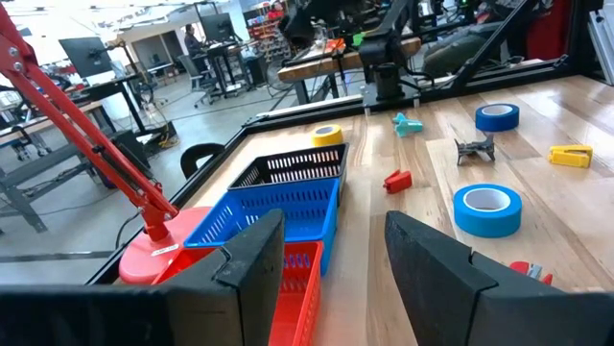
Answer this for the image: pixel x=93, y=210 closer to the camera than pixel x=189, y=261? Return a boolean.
false
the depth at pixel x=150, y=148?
4.12m
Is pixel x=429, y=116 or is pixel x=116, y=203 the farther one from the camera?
pixel x=116, y=203
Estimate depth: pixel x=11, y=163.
3.05m
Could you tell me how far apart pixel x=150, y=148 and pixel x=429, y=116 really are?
4.22m
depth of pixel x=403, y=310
0.27m
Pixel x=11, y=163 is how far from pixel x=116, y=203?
1.13m
